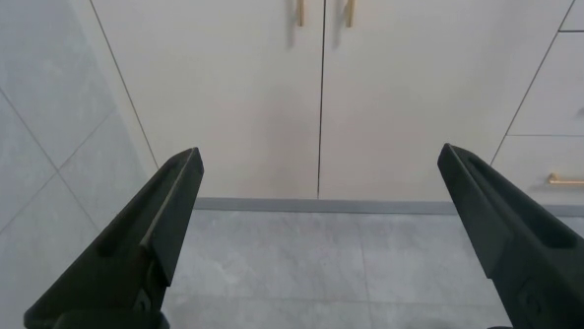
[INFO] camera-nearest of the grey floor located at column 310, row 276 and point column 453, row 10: point column 453, row 10
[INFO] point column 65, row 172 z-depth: 0.531 m
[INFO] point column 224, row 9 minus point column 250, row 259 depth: -0.324 m
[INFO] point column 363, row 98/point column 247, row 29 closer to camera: point column 247, row 29
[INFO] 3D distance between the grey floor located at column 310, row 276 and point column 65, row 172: 0.588 m
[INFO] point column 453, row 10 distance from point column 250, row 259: 0.728 m
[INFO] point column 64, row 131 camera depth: 0.529 m
